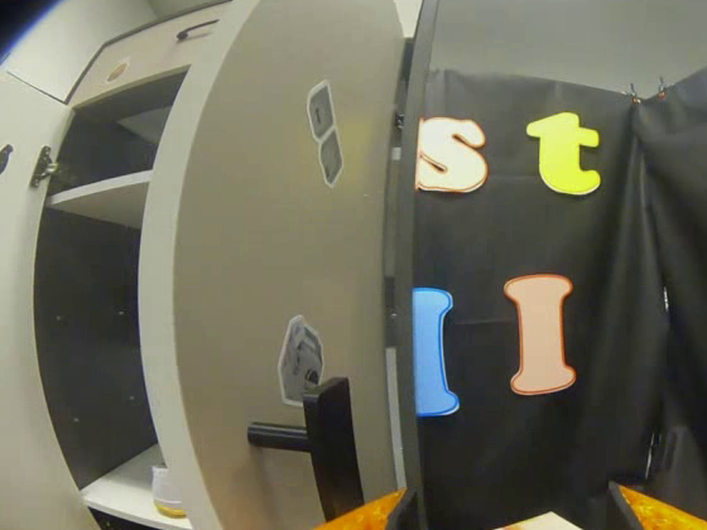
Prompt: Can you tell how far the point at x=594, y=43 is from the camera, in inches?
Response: 37.3

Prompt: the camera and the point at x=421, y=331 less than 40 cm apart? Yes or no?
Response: no

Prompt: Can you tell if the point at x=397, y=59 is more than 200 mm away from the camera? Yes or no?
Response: yes

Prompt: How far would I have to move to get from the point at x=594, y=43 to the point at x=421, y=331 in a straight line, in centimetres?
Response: 113.7

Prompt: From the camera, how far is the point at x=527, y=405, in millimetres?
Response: 787

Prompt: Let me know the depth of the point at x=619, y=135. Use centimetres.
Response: 87.9

